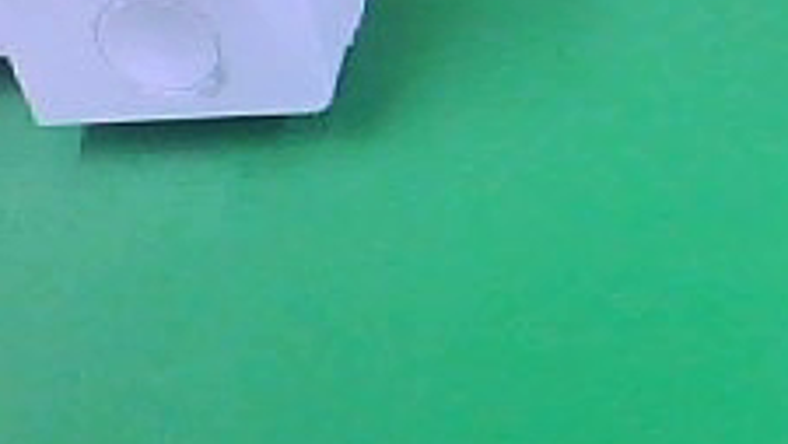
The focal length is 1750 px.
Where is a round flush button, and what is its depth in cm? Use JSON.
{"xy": [159, 40], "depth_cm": 49.9}
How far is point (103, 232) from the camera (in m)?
0.520
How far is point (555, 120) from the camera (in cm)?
53.7
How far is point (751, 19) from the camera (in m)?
0.562
